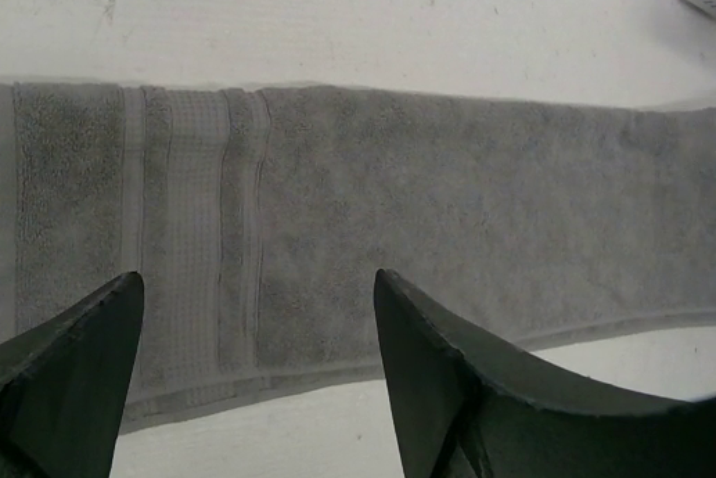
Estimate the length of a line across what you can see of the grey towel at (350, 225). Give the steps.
Actual size ~ 17.7 cm
Opposite edges: (350, 90), (350, 380)
Size in pixels = 380 - 90 = 290 px
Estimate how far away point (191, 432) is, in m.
0.28
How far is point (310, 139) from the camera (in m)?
0.32
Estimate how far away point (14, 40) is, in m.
0.26
